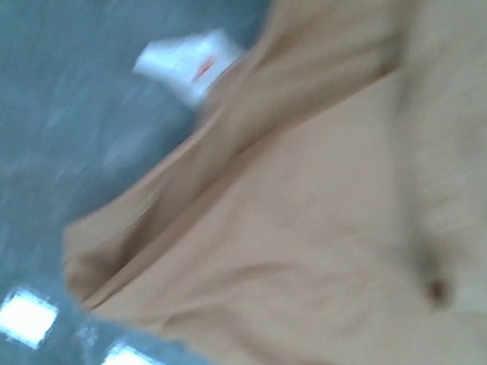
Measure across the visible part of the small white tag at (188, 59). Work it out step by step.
True size ≈ 2.7 cm
Opposite edges: (164, 39), (215, 81)
Size in pixels = √((215 - 164)² + (81 - 39)²) = 66 px
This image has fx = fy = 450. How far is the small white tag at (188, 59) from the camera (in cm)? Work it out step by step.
Distance = focal length · true size / size in pixels = 450 · 2.7 / 66 = 18.4 cm
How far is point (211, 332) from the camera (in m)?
0.210
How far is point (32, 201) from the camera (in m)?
0.197
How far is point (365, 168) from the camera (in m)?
0.196
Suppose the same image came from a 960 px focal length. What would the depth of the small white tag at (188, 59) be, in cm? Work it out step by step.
Distance = focal length · true size / size in pixels = 960 · 2.7 / 66 = 39.3 cm
